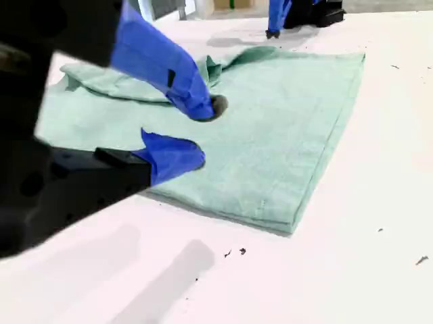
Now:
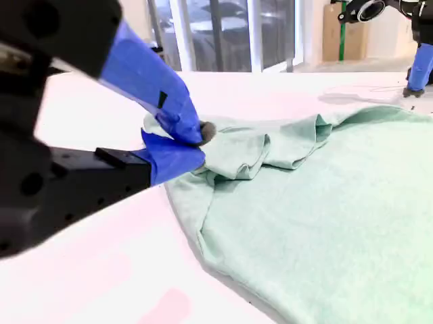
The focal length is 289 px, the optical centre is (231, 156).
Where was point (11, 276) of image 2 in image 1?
out of view
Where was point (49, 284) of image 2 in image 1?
out of view
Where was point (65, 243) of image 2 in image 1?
out of view
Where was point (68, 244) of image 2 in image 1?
out of view
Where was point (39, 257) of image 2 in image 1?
out of view
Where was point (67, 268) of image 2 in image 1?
out of view
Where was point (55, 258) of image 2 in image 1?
out of view
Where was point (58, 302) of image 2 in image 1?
out of view
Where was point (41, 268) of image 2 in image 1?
out of view
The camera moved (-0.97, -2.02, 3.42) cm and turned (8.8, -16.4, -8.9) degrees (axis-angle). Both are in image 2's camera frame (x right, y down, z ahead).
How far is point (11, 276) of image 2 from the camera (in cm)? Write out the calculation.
Match in image 1: out of view, so can't triangulate
Depth: about 15.6 cm
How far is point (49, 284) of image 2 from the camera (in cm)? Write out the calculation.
Match in image 1: out of view, so can't triangulate
Depth: about 14.9 cm
